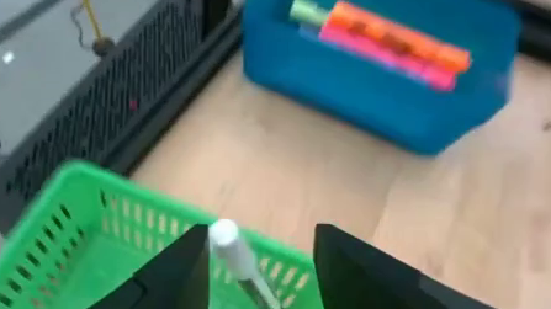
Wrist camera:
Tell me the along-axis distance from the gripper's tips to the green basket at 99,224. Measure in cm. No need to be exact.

Roughly 11 centimeters ahead of the tips.

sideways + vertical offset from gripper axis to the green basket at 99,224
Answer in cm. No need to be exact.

You'd move 8 centimeters left and 5 centimeters down.

